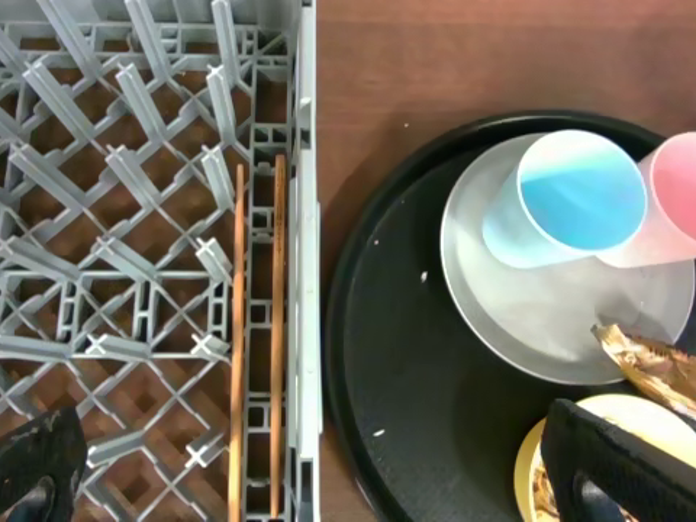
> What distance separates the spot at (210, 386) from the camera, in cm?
Approx. 31.1 centimetres
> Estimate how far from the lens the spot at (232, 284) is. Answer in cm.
Approx. 31.7 centimetres
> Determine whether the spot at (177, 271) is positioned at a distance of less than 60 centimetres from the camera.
Yes
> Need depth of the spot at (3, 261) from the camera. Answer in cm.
Approx. 30.6 centimetres
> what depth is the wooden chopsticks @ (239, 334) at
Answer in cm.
Approx. 30.3 centimetres
